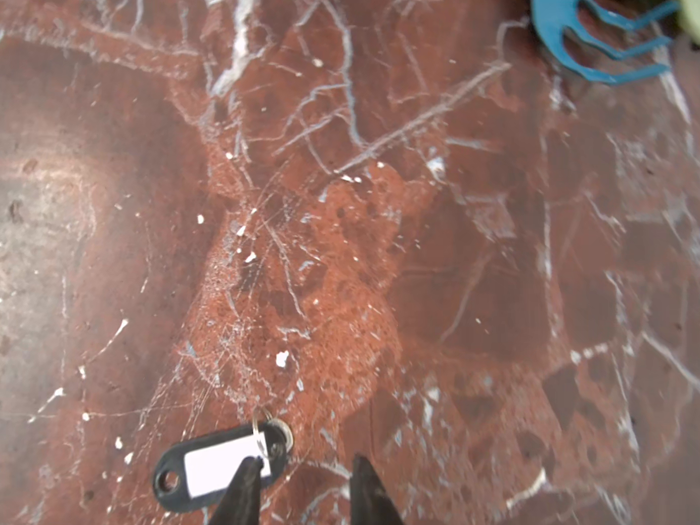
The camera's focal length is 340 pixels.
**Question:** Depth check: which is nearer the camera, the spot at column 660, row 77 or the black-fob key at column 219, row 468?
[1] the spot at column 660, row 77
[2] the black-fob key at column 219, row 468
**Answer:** [2] the black-fob key at column 219, row 468

